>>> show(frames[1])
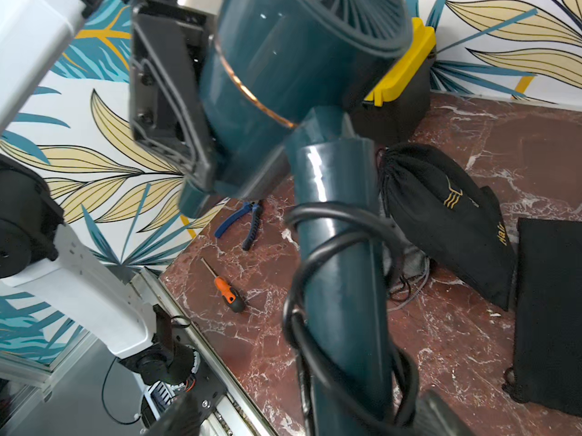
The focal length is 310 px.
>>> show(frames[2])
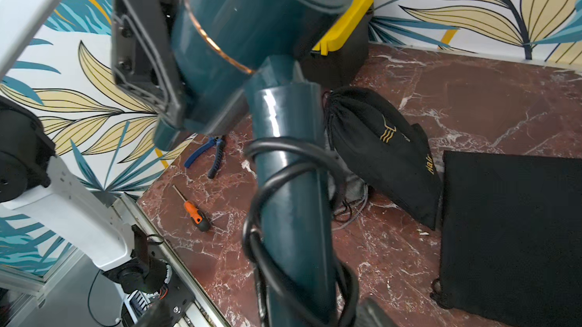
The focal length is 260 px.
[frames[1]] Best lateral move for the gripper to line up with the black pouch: right.
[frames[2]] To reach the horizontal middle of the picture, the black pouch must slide left.
